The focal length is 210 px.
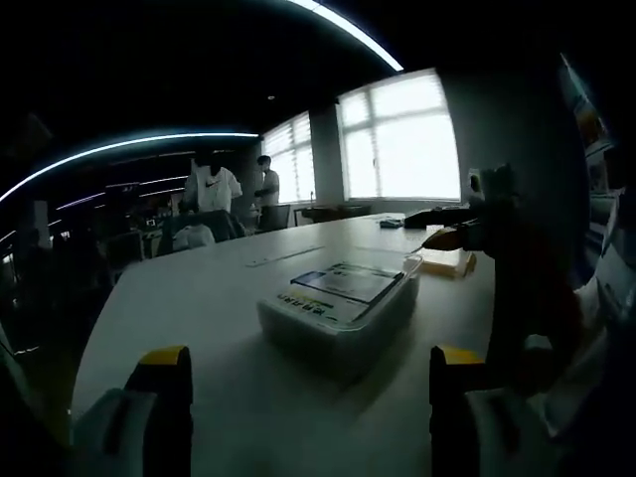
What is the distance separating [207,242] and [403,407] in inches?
50.93

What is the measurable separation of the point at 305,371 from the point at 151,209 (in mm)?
5952

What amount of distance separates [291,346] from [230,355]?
84 millimetres

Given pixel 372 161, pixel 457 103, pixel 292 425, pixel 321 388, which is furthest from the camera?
pixel 372 161

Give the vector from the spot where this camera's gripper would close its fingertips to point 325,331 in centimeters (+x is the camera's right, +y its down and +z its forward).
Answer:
(1.2, 1.6, 4.7)

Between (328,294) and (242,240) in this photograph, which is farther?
(242,240)

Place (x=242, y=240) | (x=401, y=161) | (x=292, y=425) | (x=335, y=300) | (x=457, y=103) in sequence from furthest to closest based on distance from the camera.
(x=401, y=161)
(x=457, y=103)
(x=242, y=240)
(x=335, y=300)
(x=292, y=425)

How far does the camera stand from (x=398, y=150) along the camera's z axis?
2445 mm

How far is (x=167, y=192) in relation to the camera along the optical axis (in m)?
4.61

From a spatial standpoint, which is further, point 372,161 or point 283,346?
point 372,161

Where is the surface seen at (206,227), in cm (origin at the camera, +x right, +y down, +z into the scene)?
(-71.7, -17.3, 126.7)

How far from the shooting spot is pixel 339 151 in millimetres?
3162

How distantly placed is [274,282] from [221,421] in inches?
13.55

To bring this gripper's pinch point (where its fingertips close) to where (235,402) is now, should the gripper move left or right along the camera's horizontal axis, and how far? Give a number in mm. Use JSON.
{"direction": "left", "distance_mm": 73}

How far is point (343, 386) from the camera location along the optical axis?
175 mm

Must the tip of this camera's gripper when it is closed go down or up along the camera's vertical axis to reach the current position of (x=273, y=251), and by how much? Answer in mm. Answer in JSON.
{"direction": "up", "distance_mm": 55}

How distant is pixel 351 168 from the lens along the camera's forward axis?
315.6cm

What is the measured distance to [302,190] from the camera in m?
4.14

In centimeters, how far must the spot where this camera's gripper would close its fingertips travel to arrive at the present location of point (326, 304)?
9.3

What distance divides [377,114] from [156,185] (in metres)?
5.50

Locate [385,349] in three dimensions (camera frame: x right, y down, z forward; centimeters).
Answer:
(8.4, 11.3, 22.1)

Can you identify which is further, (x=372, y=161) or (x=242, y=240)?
(x=372, y=161)

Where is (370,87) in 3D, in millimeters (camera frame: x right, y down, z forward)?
(856, -2516, 2392)

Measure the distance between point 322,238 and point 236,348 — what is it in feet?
2.33

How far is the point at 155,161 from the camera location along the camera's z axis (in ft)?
13.45

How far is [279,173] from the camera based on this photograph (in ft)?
15.03

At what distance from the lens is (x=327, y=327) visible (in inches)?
6.89
